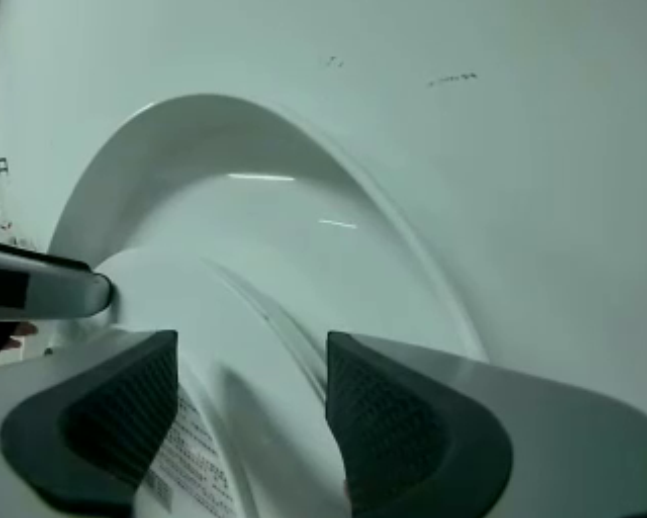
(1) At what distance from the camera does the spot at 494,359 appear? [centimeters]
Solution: 16.9
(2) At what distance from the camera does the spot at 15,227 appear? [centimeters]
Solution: 88.3
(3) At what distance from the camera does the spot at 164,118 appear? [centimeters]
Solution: 13.7
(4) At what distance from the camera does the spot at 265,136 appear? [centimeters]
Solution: 12.6
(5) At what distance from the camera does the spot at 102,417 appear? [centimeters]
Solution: 6.4
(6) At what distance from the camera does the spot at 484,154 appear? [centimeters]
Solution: 14.2
